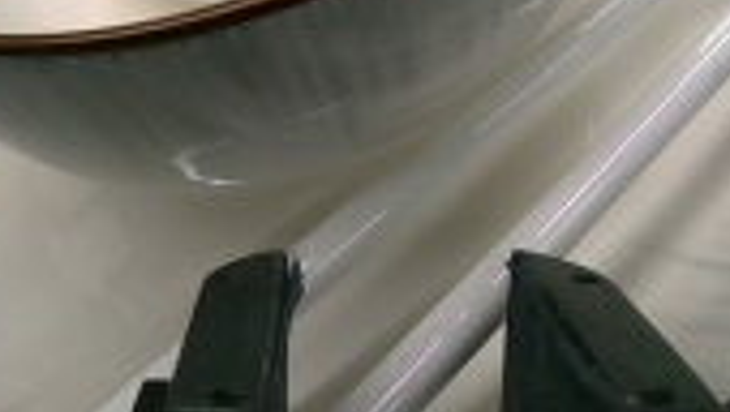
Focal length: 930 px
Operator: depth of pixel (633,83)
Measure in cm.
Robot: around 14.5 centimetres
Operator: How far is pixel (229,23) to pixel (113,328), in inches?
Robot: around 3.0 inches
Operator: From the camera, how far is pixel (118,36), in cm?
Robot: around 8.5 centimetres
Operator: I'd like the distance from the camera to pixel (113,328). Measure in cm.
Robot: around 14.7 centimetres
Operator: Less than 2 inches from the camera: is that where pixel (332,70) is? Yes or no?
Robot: no
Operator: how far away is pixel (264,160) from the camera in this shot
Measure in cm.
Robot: around 10.9 centimetres
